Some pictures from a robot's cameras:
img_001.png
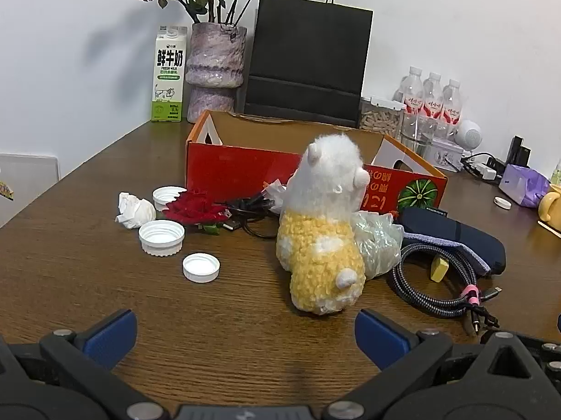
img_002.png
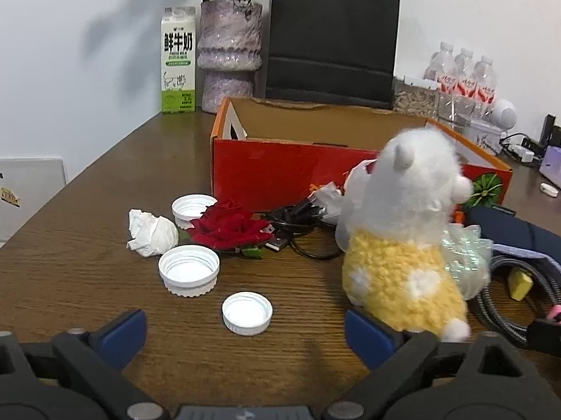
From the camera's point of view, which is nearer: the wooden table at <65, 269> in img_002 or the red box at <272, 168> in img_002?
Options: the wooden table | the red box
the wooden table

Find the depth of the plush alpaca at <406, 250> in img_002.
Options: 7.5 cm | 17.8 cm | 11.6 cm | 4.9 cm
17.8 cm

